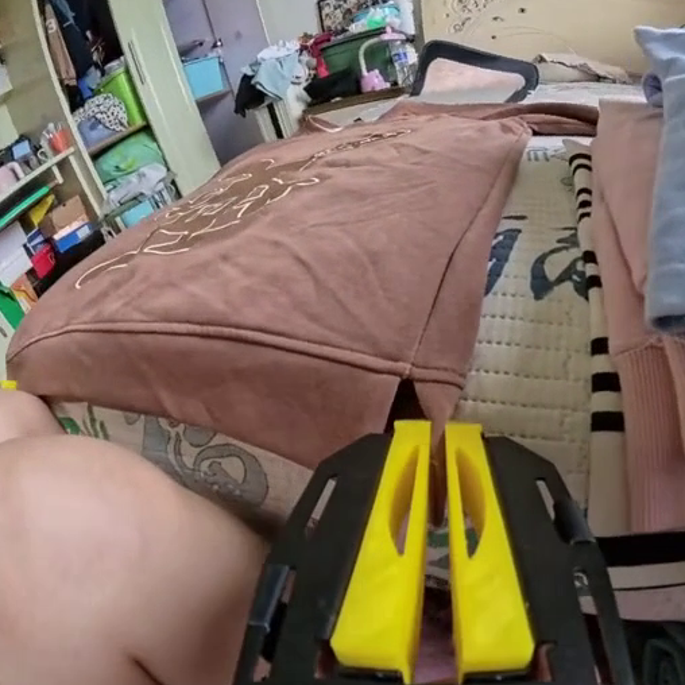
**how about the surface at (618,529), is it farther than 0.09 meters from the camera**
Yep.

**For this image, determine the depth of the surface at (573,452).**
The surface at (573,452) sits about 0.143 meters away.

**If you stretched a string from the surface at (583,275) straight to the surface at (618,529), how long would it be?**
The distance is about 0.136 meters.

